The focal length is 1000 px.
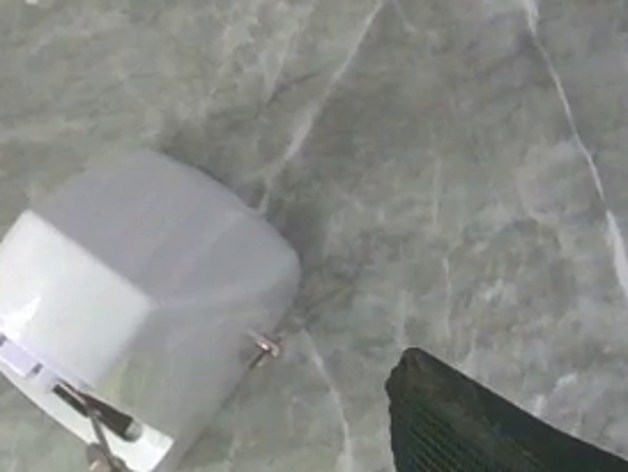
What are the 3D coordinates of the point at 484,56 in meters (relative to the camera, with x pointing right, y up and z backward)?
(0.067, 0.073, -0.428)

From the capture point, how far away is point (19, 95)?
1.372 ft

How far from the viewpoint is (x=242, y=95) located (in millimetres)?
422

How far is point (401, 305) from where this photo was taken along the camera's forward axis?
1.374ft

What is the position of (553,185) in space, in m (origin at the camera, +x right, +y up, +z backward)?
(0.093, 0.020, -0.425)

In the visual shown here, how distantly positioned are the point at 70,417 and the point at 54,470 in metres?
0.06

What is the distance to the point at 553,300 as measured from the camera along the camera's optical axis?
0.42 meters

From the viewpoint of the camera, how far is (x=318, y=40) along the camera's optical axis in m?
0.43

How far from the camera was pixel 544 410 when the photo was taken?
0.42 m

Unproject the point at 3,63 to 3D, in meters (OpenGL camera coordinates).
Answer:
(-0.135, 0.075, -0.419)

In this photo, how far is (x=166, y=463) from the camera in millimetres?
405

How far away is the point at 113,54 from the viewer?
42.1cm

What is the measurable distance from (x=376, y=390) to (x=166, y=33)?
0.566 feet

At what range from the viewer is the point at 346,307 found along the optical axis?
418 millimetres

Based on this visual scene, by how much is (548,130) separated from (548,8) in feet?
0.17

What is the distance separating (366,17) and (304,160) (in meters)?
0.07
